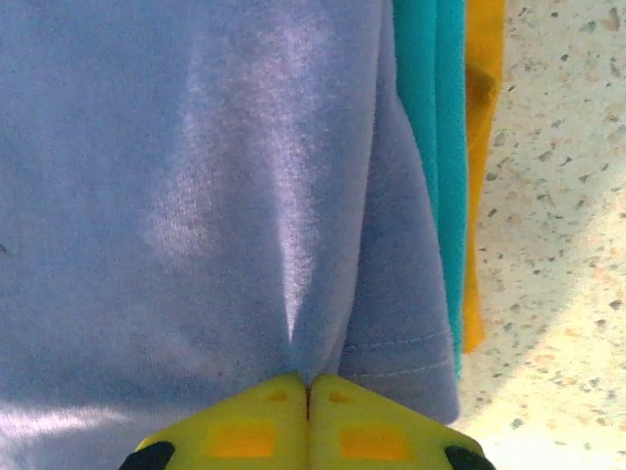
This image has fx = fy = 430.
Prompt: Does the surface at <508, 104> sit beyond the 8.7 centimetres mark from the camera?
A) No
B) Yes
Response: B) Yes

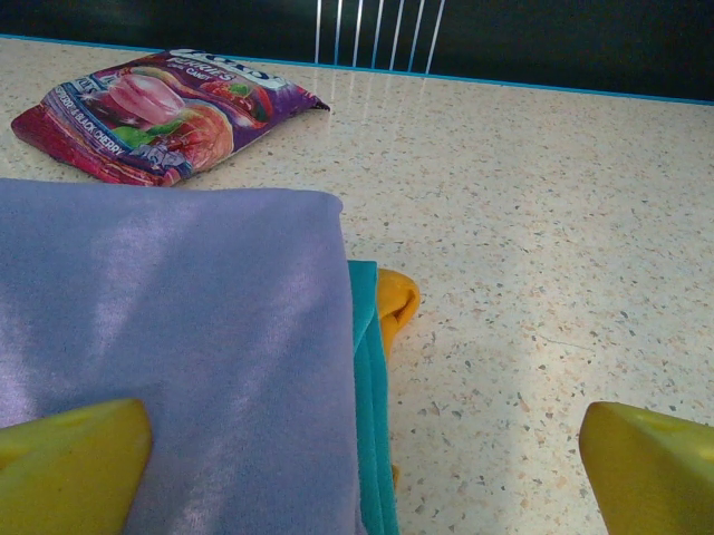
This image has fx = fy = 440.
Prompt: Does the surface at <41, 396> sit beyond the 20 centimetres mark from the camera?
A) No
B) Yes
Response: A) No

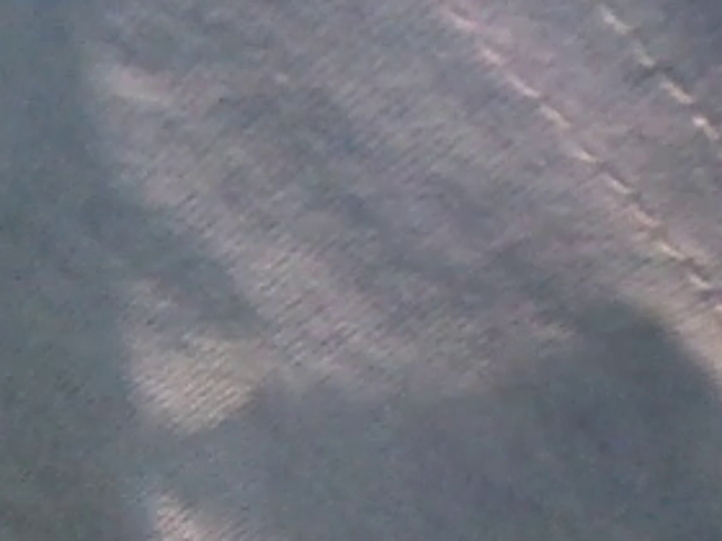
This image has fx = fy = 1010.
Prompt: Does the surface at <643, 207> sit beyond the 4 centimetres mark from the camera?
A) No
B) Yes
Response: B) Yes

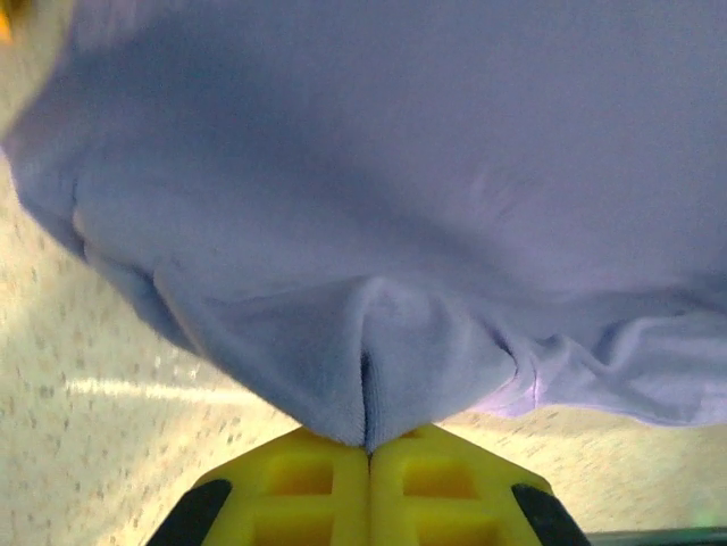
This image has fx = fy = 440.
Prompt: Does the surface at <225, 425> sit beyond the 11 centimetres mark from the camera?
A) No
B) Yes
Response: B) Yes

